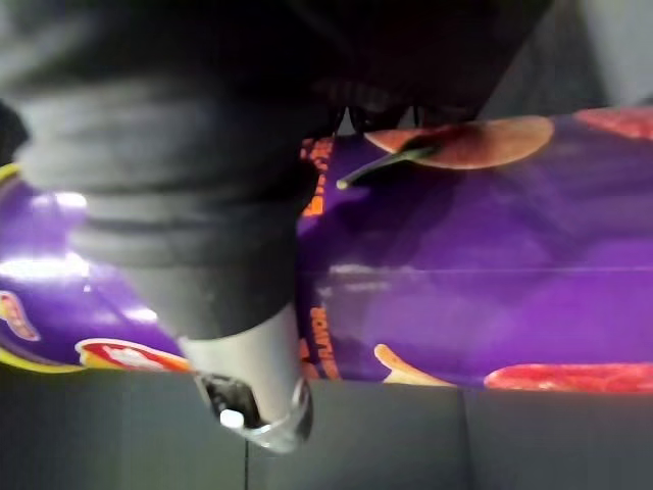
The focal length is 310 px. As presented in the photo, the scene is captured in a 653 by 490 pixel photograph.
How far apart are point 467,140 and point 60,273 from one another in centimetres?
12.0

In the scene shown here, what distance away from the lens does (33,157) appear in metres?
0.049

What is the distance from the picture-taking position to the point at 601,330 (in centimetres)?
6.6

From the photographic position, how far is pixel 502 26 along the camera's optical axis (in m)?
0.071

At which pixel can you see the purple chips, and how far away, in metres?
[480, 265], 0.069 metres

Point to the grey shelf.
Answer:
[490, 440]

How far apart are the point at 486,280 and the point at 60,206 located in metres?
0.119

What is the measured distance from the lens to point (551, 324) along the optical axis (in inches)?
2.67

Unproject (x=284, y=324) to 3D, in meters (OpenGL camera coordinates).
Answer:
(-0.008, -0.015, -0.070)

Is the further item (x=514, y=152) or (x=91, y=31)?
(x=514, y=152)

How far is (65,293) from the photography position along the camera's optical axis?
0.300ft

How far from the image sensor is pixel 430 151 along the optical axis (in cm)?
8.2

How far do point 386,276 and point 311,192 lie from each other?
27mm

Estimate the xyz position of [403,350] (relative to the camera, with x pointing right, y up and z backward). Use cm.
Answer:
(2.2, -2.4, -7.9)

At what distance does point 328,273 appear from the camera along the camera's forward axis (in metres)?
0.076

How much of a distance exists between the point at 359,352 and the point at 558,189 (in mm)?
61

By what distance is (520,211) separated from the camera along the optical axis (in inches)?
2.77

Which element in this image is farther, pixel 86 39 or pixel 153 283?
pixel 153 283
